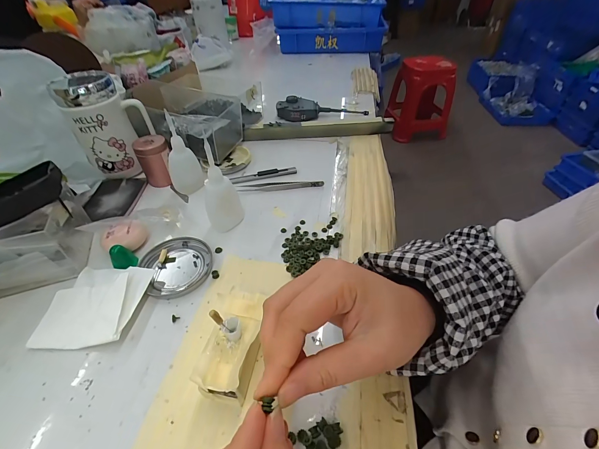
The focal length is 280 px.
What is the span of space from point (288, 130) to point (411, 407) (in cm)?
44.7

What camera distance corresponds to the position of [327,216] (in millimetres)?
373

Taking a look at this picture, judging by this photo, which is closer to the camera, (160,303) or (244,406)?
(244,406)

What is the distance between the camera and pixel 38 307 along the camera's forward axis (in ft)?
0.93

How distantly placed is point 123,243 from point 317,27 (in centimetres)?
92.7

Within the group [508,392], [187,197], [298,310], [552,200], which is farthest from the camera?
[552,200]

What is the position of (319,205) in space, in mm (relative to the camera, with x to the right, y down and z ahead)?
(28, -27, 392)

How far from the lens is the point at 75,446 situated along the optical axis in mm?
202

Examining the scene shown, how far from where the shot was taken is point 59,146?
409mm

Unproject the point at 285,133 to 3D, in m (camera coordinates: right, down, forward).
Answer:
(-0.027, -0.168, 0.523)

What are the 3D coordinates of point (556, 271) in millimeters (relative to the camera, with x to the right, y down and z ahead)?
(204, 38, 226)

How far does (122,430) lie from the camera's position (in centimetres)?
20.8

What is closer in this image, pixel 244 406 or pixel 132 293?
pixel 244 406

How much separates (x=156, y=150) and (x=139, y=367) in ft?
0.94

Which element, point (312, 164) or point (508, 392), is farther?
point (312, 164)

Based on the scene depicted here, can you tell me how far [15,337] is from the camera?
261 mm

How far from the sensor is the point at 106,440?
0.670 ft

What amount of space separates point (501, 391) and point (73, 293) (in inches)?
15.71

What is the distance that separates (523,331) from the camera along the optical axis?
23.1 centimetres

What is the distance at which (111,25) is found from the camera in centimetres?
61.5

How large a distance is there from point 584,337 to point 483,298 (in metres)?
0.06

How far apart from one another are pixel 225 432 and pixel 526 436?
20.4 cm

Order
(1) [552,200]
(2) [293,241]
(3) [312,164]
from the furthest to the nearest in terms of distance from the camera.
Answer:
1. (1) [552,200]
2. (3) [312,164]
3. (2) [293,241]
